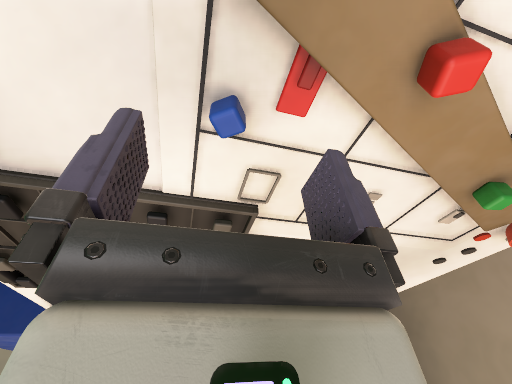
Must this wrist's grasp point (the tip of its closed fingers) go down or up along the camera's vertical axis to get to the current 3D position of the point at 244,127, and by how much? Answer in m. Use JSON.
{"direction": "up", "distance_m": 0.041}

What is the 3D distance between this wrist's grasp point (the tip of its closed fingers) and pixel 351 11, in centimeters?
11.5

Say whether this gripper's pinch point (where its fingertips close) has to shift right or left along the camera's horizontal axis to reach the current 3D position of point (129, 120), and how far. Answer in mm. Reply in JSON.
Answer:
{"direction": "left", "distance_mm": 43}

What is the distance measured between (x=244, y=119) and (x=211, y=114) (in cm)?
3.2

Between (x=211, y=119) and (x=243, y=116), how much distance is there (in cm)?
3.1

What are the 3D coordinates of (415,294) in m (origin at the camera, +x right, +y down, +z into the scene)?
(1.502, 0.966, 2.152)

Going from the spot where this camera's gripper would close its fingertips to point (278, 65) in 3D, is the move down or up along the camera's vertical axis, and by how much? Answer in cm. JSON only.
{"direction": "up", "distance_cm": 8.9}

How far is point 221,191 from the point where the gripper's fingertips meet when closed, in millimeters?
197

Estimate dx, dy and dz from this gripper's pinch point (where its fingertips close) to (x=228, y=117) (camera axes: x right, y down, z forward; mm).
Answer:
(-13, -46, 71)

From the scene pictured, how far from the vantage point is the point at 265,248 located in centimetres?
6.8

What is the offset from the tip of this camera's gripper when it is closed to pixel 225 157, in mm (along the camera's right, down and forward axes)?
(-25, -22, 144)

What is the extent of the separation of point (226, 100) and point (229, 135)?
0.031m

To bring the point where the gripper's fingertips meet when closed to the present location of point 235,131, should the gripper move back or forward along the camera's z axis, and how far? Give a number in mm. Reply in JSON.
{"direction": "forward", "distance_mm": 83}

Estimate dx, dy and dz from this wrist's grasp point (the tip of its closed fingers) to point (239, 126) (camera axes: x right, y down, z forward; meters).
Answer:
(-0.004, -0.040, 0.079)

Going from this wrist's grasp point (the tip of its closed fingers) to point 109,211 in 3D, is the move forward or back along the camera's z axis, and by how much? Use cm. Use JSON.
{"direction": "back", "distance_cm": 4.8}

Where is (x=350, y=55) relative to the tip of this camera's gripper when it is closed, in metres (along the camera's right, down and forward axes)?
(0.077, -0.076, 0.030)

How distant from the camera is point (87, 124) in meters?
0.236

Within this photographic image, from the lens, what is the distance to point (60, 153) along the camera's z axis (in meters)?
0.264

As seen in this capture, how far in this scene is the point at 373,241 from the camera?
0.294 feet

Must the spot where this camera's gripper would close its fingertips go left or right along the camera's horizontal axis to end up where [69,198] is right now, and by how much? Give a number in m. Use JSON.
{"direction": "left", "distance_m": 0.044}
